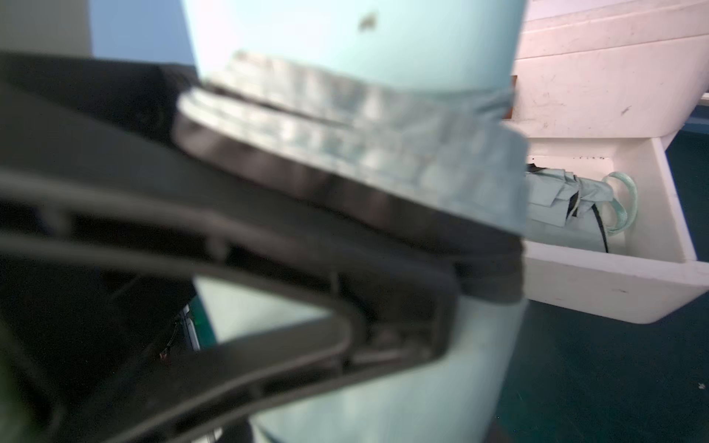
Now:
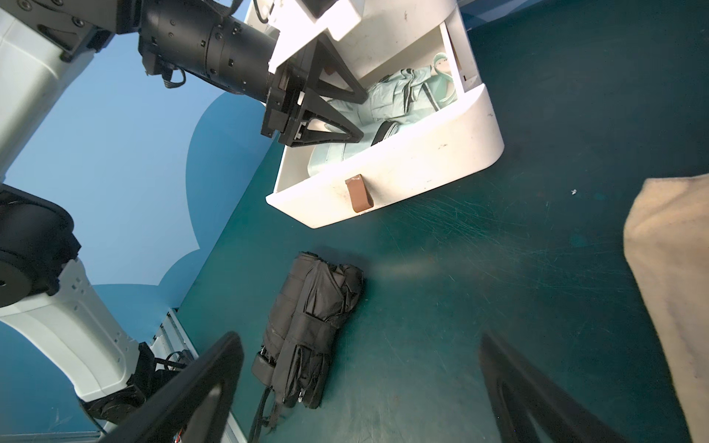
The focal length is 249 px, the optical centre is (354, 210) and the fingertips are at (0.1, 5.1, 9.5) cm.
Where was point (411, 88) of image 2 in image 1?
[580, 201]
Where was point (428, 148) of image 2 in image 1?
[604, 284]
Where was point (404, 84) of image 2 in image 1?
[572, 192]
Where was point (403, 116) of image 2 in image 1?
[561, 228]
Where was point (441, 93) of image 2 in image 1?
[608, 220]
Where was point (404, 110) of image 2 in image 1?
[565, 222]
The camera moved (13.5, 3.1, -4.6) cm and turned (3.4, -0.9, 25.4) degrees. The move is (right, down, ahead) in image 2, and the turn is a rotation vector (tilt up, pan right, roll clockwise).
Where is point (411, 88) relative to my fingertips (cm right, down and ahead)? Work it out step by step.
Match in image 1: (580, 201)
Lens distortion: small
Corrected for the turn = (580, 201) rotated by (-3.4, 0.9, -25.4) degrees = (562, 118)
Shift in x = 562 - 411 = 151 px
Pixels from centre = 562 - 354 = 208 px
Depth = (focal length * move right - pixels from centre * move ahead) / shift = (249 * 13.5 - 208 * (-4.6)) / 151 = (3361.5 - (-956.8)) / 151 = 4318.3 / 151 = 28.6 cm
Right of the camera: about 6.6 cm
Down from the camera: about -13.1 cm
Offset = (right, down, depth) - fingertips = (6.6, -13.1, 28.6) - (0.1, 5.1, 9.5) = (6.5, -18.2, 19.1) cm
Between the fingers? no
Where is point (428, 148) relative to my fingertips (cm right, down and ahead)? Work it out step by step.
Match in image 1: (604, 284)
Lens distortion: small
Corrected for the turn = (604, 284) rotated by (-3.4, 0.9, -25.4) degrees = (625, 182)
Shift in x = 625 - 428 = 197 px
Pixels from centre = 625 - 354 = 271 px
Depth = (focal length * move right - pixels from centre * move ahead) / shift = (249 * 13.5 - 271 * (-4.6)) / 197 = (3361.5 - (-1246.6)) / 197 = 4608.1 / 197 = 23.4 cm
Right of the camera: about 7.0 cm
Down from the camera: about -5.5 cm
Offset = (right, down, depth) - fingertips = (7.0, -5.5, 23.4) - (0.1, 5.1, 9.5) = (6.9, -10.6, 13.9) cm
Between the fingers? no
